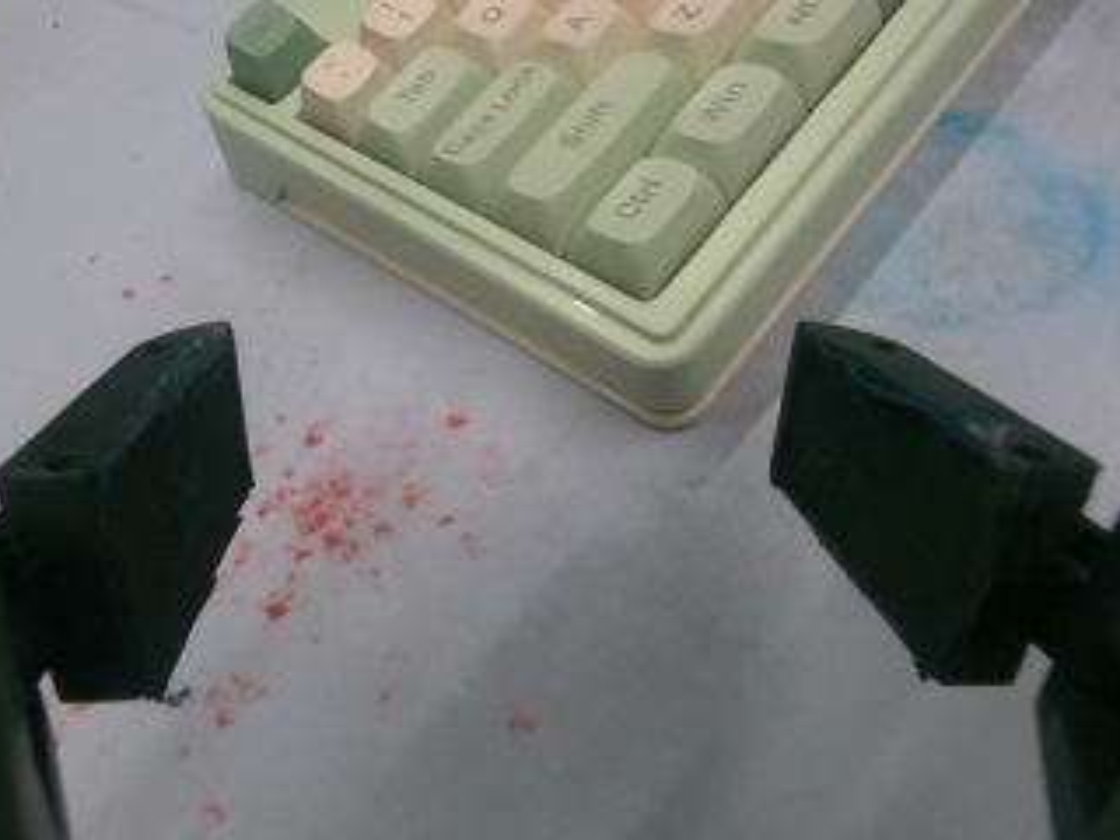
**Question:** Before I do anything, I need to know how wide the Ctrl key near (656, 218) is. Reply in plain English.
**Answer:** Something like 2.2 cm.

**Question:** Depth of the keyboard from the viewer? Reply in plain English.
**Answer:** Roughly 13.2 cm from the viewpoint.

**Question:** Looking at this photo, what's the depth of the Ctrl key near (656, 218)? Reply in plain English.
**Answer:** About 12.2 cm.

